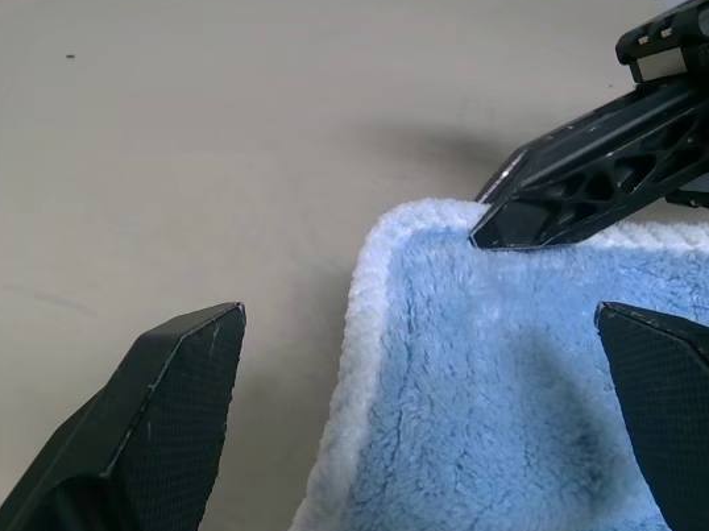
The towel at (x=530, y=410) or pixel (x=707, y=142), which one's closer?
(A) pixel (x=707, y=142) (B) the towel at (x=530, y=410)
Answer:
(B)
Camera-wise, pixel (x=546, y=330) or pixel (x=618, y=523), which is closer?
(A) pixel (x=546, y=330) (B) pixel (x=618, y=523)
Answer:
(B)
Give me the range from the camera to pixel (x=707, y=23).
(A) 23.5 cm (B) 12.8 cm
Answer:
(B)
Let me know the depth of pixel (x=571, y=484).
(A) 9.8 cm (B) 5.5 cm
Answer:
(A)
Depth of pixel (x=481, y=216) from the viewer?
(A) 27.2 cm (B) 14.8 cm (C) 8.1 cm
Answer:
(B)
